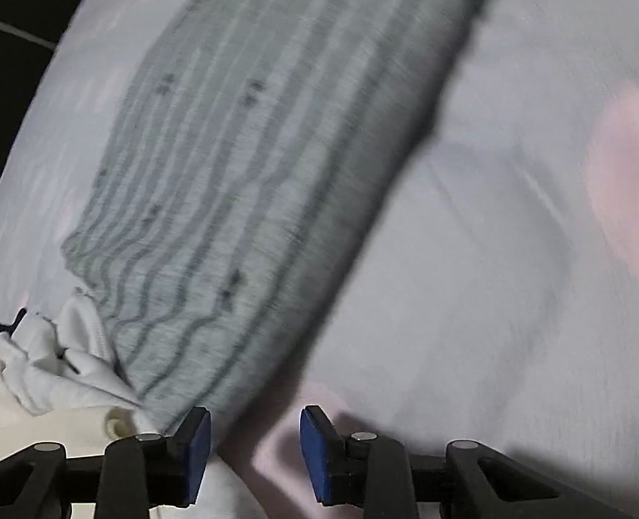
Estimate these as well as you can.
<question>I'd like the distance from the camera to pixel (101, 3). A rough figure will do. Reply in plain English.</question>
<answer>The distance from the camera to pixel (101, 3) is 87 centimeters.</answer>
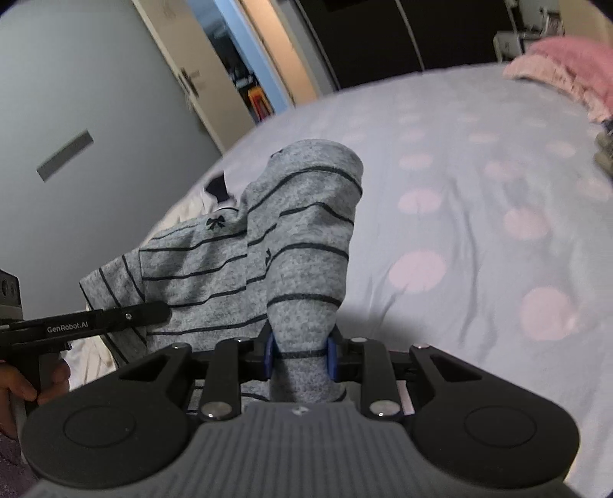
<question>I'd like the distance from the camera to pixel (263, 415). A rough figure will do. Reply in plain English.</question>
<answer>The distance from the camera to pixel (263, 415) is 5 centimeters.</answer>
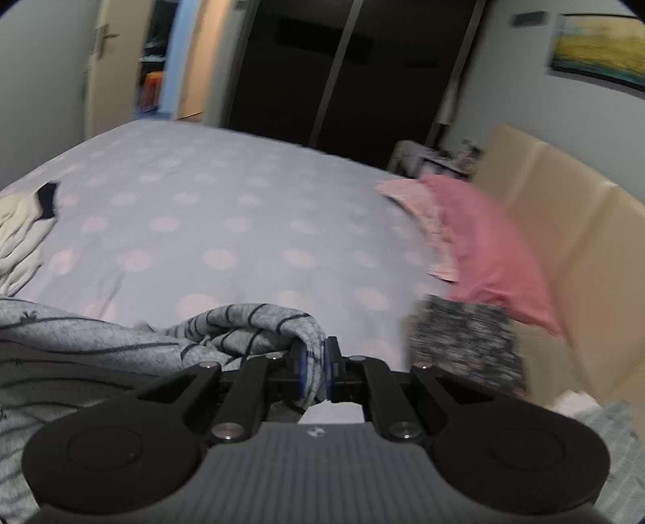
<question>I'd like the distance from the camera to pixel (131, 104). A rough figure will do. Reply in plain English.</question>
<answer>The distance from the camera to pixel (131, 104) is 179 centimeters.</answer>
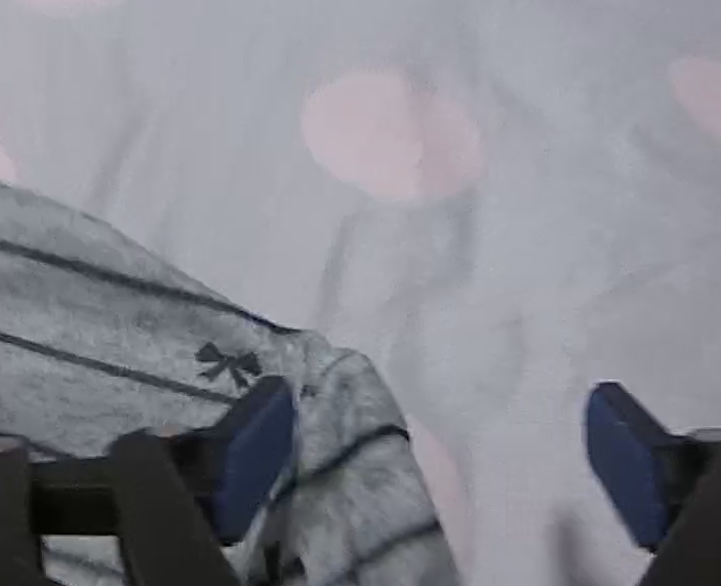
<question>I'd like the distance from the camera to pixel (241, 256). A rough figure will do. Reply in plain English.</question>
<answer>The distance from the camera to pixel (241, 256) is 24 centimeters.</answer>
